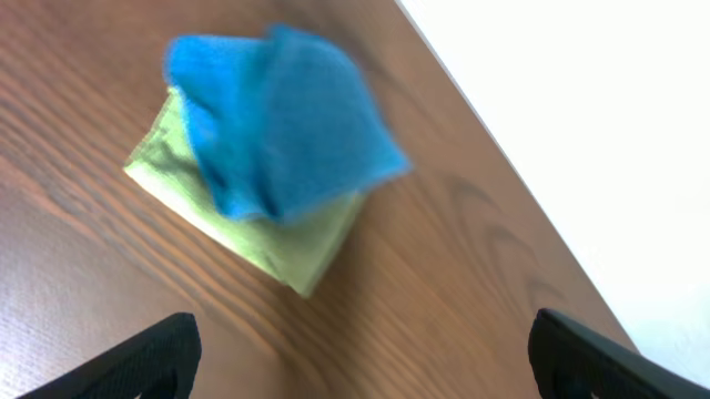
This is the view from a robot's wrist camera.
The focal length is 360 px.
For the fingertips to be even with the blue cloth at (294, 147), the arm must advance 20.0 cm.
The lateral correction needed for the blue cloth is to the left.
